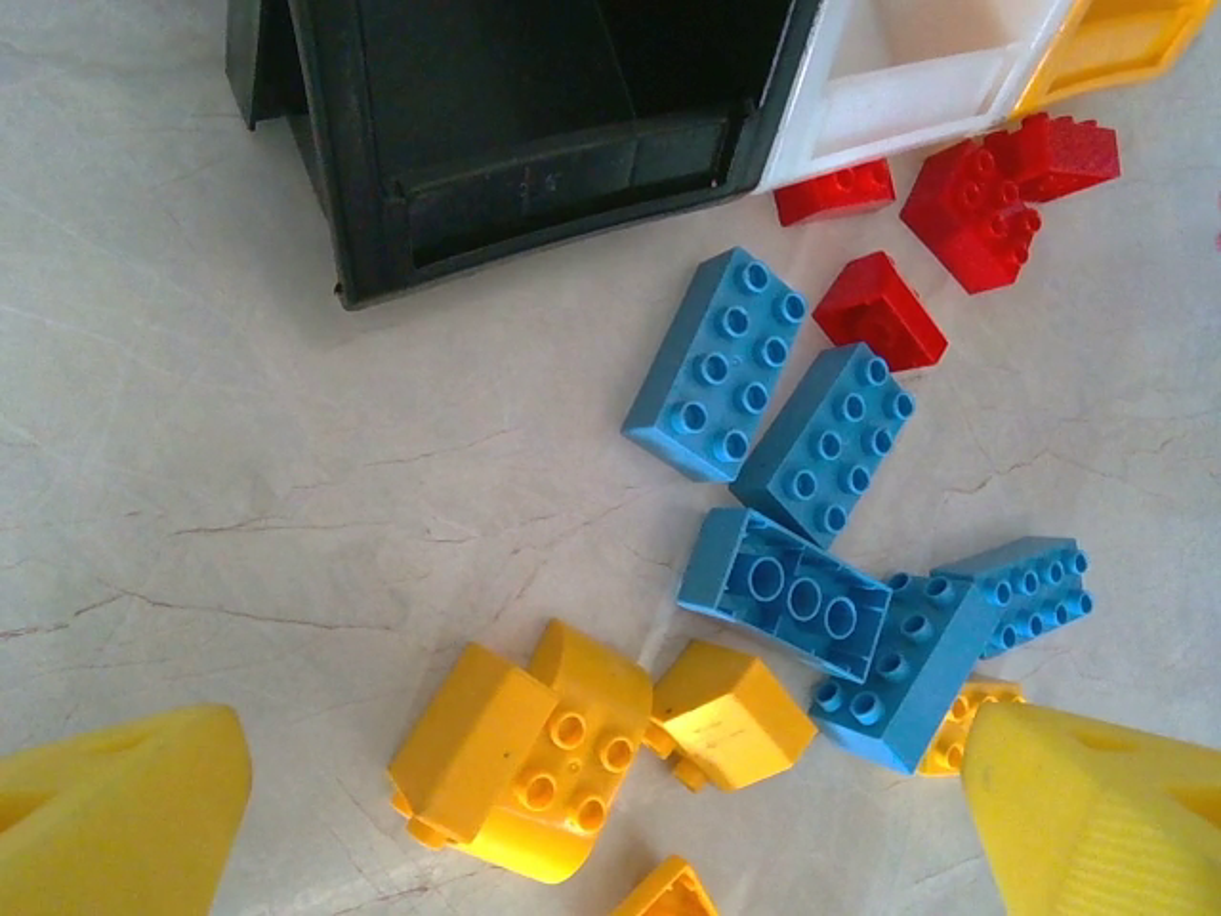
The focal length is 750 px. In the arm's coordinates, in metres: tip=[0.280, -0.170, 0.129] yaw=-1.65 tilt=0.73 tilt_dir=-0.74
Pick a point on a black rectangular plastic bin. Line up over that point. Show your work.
Black rectangular plastic bin: pixel (472, 132)
Going straight down, the gripper lands at: (392, 638)
Gap right in the image ≈ 0.016 m
Gap up in the image ≈ 0.135 m
Image right, in the arm's axes = (cos(yaw), sin(yaw)) = (cos(-1.65), sin(-1.65)) = (-0.079, -0.997)
Image up, in the arm's axes = (-sin(yaw), cos(yaw)) = (0.997, -0.079)
Move = gap right × image right + gap up × image up = 0.016 × (-0.079, -0.997) + 0.135 × (0.997, -0.079) = (0.133, -0.027) m
New position = tip + move = (0.280, -0.170) + (0.133, -0.027) = (0.413, -0.197) m
Distance to move = √(0.133² + (-0.027)²) = 0.136 m
Lined up before moving (within 0.02 m)? 0.136 ≥ 0.02, so no
